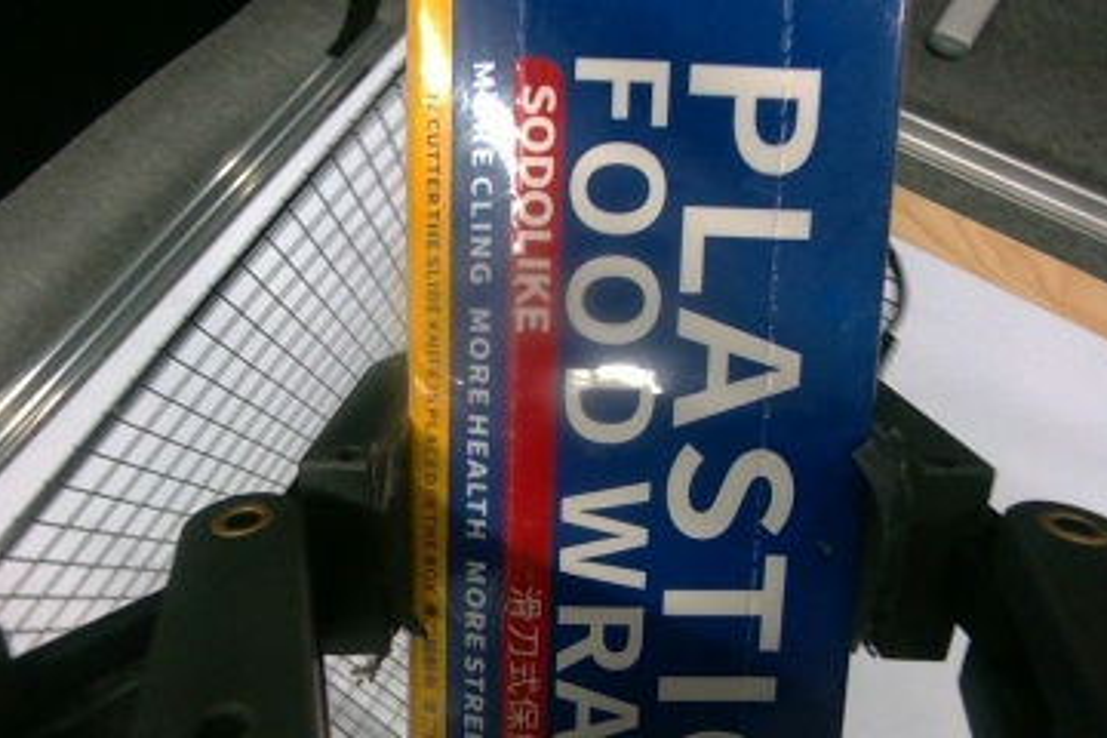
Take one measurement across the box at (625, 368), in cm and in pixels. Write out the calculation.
Actual span ≈ 5.0 cm
Edge pixels: (410, 368), (874, 368)
Apparent span = 874 − 410 = 464 px
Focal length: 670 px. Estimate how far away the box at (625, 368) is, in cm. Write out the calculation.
Depth = focal length × actual span / apparent span = 670 × 5.0 / 464 = 7.2 cm
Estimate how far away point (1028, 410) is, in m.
0.35
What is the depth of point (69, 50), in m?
1.08
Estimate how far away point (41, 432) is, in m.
0.37
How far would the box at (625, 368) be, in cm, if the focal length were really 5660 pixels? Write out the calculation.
Depth = focal length × actual span / apparent span = 5660 × 5.0 / 464 = 61.0 cm
